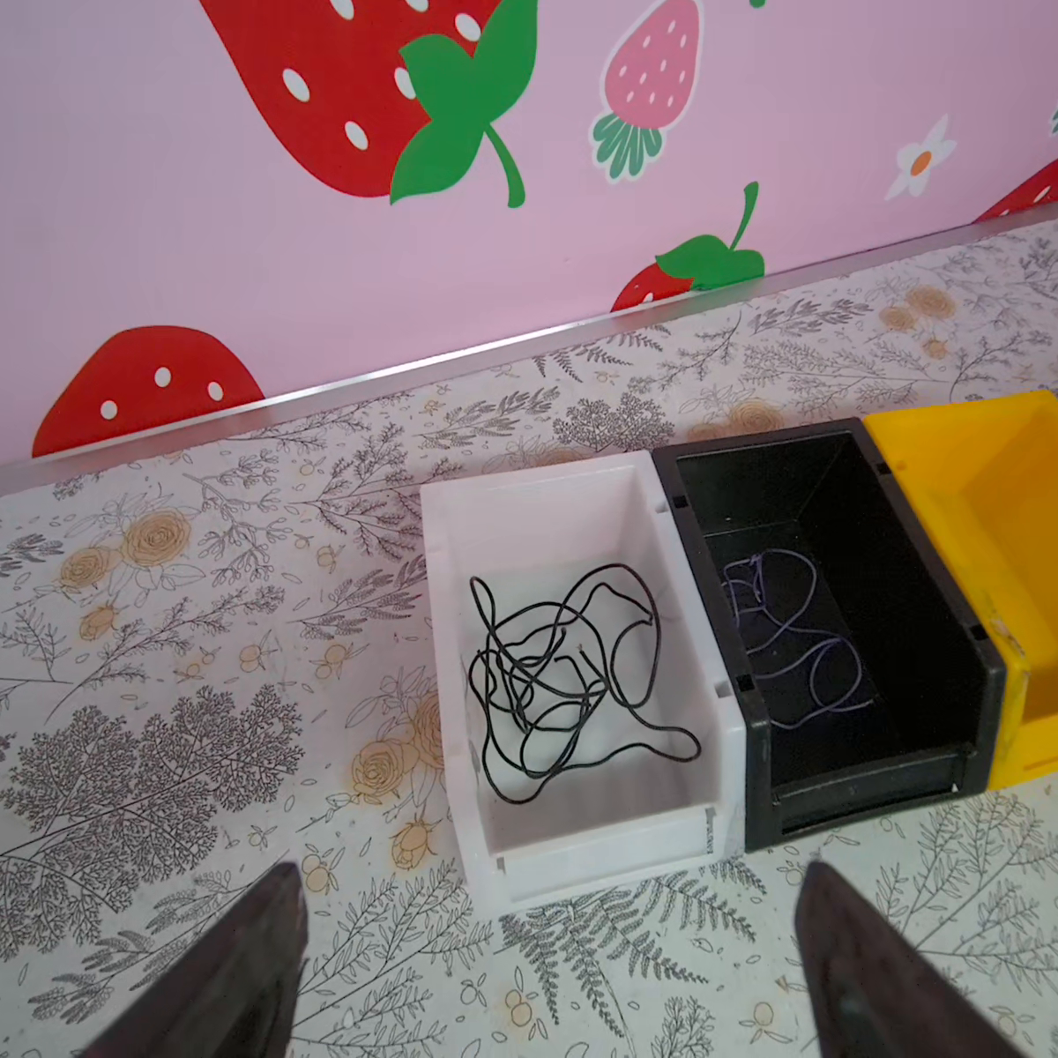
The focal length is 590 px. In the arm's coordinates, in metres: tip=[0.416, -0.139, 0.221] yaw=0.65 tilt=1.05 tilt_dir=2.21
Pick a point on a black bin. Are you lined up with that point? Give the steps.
Black bin: pixel (875, 795)
Going straight down, the gripper lands at: (556, 933)
Offset right in the picture ≈ 0.143 m
Offset up in the picture ≈ 0.047 m
Picture right, in the arm's axes = (cos(yaw), sin(yaw)) = (cos(0.65), sin(0.65)) = (0.796, 0.605)
Picture up, in the arm's axes = (-sin(yaw), cos(yaw)) = (-0.605, 0.796)
Move = offset right × picture right + offset up × picture up = 0.143 × (0.796, 0.605) + 0.047 × (-0.605, 0.796) = (0.085, 0.124) m
Goal = tip + move = (0.416, -0.139) + (0.085, 0.124) = (0.501, -0.015) m
Length of the move = √(0.085² + 0.124²) = 0.150 m
Lined up (within 0.02 m)? 0.150 ≥ 0.02, so no
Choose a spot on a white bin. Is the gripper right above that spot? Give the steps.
White bin: pixel (602, 853)
Going straight down, the gripper lands at: (556, 933)
Offset right in the picture ≈ 0.019 m
Offset up in the picture ≈ 0.025 m
Picture right, in the arm's axes = (cos(yaw), sin(yaw)) = (cos(0.65), sin(0.65)) = (0.796, 0.605)
Picture up, in the arm's axes = (-sin(yaw), cos(yaw)) = (-0.605, 0.796)
Move = offset right × picture right + offset up × picture up = 0.019 × (0.796, 0.605) + 0.025 × (-0.605, 0.796) = (0.000, 0.031) m
Goal = tip + move = (0.416, -0.139) + (0.000, 0.031) = (0.416, -0.108) m
Length of the move = √(0.000² + 0.031²) = 0.031 m
Lined up (within 0.02 m)? 0.031 ≥ 0.02, so no
